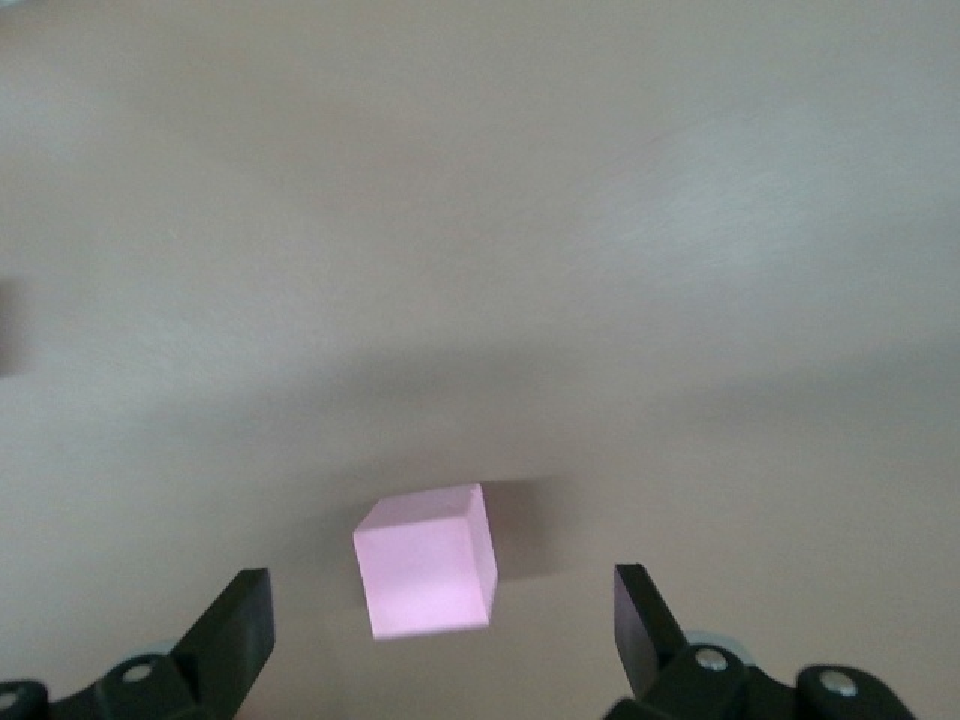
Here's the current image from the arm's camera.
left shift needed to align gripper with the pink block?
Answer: yes
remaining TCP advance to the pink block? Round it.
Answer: 11 centimetres
